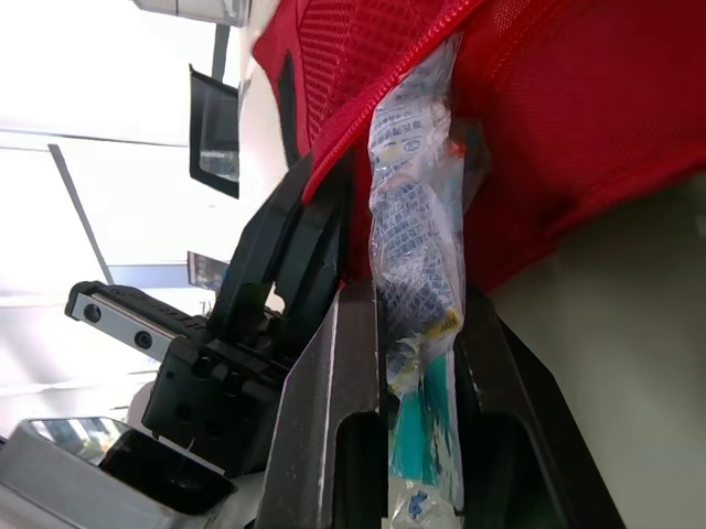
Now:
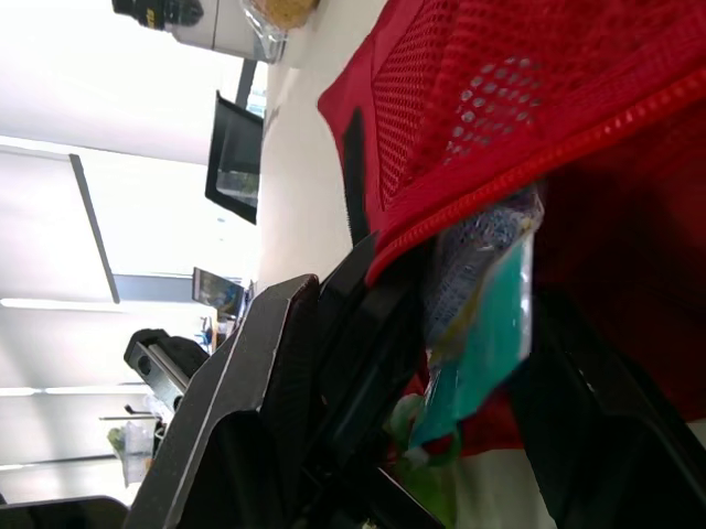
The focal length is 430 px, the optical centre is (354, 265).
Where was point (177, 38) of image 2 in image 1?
[139, 4]
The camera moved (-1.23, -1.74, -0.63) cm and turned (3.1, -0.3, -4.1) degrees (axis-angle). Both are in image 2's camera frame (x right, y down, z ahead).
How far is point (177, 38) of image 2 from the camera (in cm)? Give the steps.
Same point in image 1: (139, 4)
Lens distortion: small
Without the rotation = (139, 4) rotated by (-3.1, 0.3, 4.1) degrees = (166, 22)
Disparity in y = 22 - 38 = -16 px
Pixels from centre = 22 - 265 = -243 px
Depth = (focal length * move down - pixels from centre * move ahead) / disparity = (430 * (-1.74) - (-243) * (-0.63)) / (-16) = (-748.2 - 153.09) / (-16) = -901.29 / (-16) = 56.3 cm
